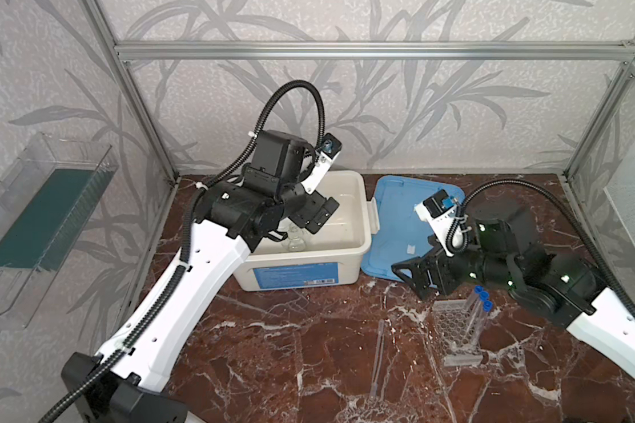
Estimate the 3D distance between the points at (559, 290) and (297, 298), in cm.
63.0
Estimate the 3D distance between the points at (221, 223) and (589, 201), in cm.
110.6
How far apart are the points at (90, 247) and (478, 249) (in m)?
0.819
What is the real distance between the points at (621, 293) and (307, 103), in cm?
84.2
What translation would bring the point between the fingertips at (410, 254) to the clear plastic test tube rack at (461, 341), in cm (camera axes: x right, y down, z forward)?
13.3, 20.5, 18.1
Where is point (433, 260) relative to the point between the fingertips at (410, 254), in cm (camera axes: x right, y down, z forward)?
1.8, -0.3, -10.5
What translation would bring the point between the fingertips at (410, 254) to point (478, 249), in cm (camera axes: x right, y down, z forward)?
8.1, -1.9, -11.5
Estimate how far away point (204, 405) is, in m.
0.827
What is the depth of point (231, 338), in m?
0.920
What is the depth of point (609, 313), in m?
0.466
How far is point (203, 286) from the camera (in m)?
0.461
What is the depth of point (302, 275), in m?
0.934
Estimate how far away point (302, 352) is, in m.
0.900
